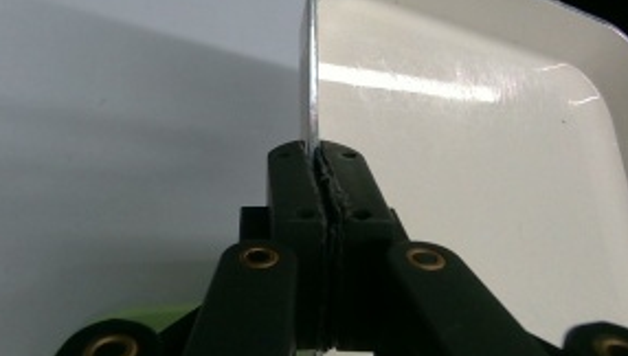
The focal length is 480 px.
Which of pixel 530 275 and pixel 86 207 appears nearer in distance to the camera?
pixel 530 275

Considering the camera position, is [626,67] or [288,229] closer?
[288,229]

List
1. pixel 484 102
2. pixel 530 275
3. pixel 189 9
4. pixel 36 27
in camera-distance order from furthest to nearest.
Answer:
1. pixel 189 9
2. pixel 36 27
3. pixel 484 102
4. pixel 530 275

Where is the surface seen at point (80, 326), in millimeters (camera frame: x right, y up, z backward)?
(-86, -54, -170)

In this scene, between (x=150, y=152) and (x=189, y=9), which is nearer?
(x=150, y=152)

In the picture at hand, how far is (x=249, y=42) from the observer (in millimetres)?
289

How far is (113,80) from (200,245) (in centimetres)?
9.0

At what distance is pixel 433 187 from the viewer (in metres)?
0.14

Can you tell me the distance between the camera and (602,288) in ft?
0.54

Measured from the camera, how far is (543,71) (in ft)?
0.61

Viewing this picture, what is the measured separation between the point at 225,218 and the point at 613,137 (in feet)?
0.53

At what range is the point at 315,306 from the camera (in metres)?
0.08

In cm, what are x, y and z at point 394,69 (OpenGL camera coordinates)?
(2.5, 3.5, -15.5)

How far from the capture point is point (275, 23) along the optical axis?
1.027ft

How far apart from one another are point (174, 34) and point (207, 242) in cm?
12.0

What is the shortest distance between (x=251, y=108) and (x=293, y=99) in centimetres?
3.4

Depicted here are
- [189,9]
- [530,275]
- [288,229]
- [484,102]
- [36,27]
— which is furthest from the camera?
[189,9]

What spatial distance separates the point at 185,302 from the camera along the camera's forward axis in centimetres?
19.8

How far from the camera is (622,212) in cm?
17.9

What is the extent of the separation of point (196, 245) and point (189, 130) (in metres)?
0.06

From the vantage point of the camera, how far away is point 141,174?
0.686ft

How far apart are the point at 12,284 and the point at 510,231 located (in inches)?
6.60

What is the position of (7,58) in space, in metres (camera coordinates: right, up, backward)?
(-0.133, 0.052, -0.192)
